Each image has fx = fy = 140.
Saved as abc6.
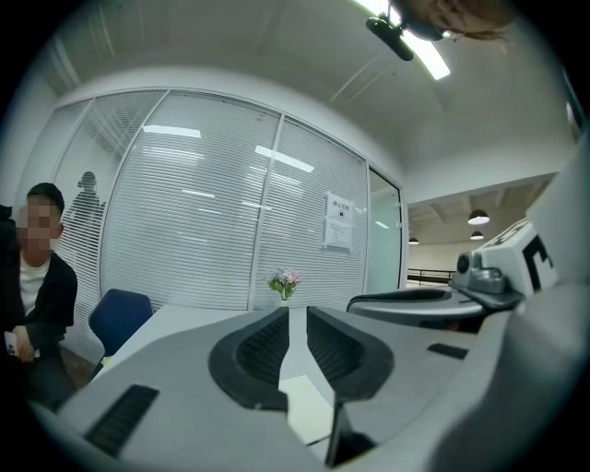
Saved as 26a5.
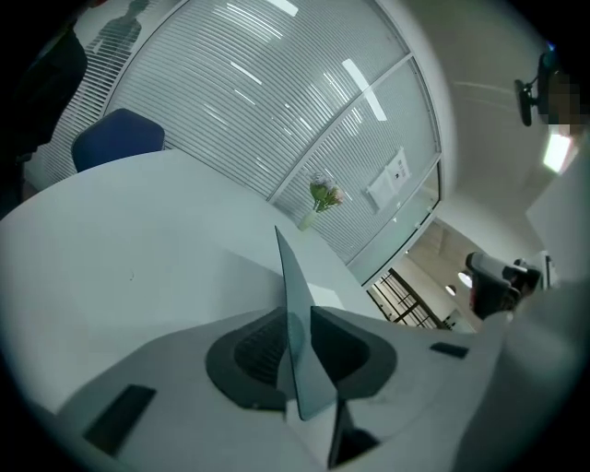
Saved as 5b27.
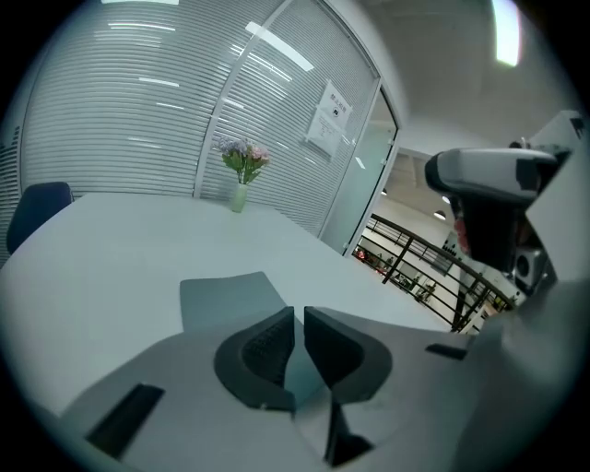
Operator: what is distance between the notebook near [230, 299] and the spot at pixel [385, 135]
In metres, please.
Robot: It's about 2.29 meters.
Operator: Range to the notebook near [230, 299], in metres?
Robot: It's 0.19 meters away.
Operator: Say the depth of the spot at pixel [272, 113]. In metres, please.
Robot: About 0.59 meters from the camera.
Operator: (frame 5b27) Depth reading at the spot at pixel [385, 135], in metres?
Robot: Somewhere near 1.40 meters.
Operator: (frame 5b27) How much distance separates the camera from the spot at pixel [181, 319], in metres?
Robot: Its depth is about 0.13 meters.
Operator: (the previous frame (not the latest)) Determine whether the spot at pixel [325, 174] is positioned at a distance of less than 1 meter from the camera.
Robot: yes
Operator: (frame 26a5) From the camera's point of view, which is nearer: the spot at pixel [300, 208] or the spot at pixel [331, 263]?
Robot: The closer one is the spot at pixel [331, 263].
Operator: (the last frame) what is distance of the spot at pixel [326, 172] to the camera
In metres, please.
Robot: Around 1.03 meters.
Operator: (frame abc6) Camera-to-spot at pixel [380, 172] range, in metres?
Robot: I'd say 1.61 meters.
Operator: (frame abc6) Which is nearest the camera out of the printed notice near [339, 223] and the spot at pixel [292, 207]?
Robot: Closer: the spot at pixel [292, 207]
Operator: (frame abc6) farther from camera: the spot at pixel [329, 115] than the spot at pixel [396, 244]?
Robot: no
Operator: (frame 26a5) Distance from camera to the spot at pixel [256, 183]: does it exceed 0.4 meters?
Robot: yes
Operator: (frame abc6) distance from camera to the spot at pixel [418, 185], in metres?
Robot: Somewhere near 1.71 meters.
